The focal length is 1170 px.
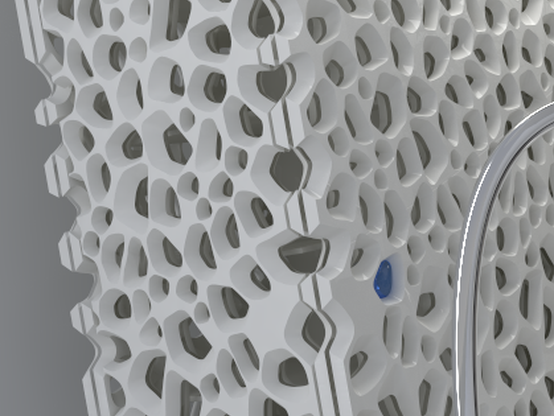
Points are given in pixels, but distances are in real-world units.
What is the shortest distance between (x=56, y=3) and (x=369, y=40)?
1195 mm

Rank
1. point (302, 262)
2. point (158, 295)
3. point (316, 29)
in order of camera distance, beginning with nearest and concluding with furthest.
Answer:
1. point (316, 29)
2. point (158, 295)
3. point (302, 262)

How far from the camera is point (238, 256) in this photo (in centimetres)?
392

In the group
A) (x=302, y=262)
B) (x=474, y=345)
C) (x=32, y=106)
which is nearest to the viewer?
(x=474, y=345)

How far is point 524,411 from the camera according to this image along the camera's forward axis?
448cm

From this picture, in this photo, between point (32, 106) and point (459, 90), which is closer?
point (459, 90)

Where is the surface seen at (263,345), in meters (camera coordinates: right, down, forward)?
(-0.04, 0.45, 3.89)

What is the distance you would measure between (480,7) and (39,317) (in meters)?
2.54

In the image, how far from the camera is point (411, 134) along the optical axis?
4.12m

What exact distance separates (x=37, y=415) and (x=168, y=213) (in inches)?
69.5

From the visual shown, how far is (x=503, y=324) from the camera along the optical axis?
4.64 metres

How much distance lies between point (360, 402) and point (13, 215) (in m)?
2.47

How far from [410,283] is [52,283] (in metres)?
2.26

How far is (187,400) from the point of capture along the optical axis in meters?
4.29

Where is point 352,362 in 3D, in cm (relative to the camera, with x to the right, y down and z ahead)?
(29, 59, 446)

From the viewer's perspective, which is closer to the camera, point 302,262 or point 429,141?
point 429,141

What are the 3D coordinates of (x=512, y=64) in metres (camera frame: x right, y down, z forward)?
(0.98, -0.60, 4.80)

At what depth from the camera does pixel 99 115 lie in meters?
4.36

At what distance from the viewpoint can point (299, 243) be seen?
14.4 ft

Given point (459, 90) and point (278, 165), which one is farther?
point (278, 165)

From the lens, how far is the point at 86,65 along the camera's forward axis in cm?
447

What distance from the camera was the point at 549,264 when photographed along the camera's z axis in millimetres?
4990

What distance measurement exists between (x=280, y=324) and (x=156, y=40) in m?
1.07
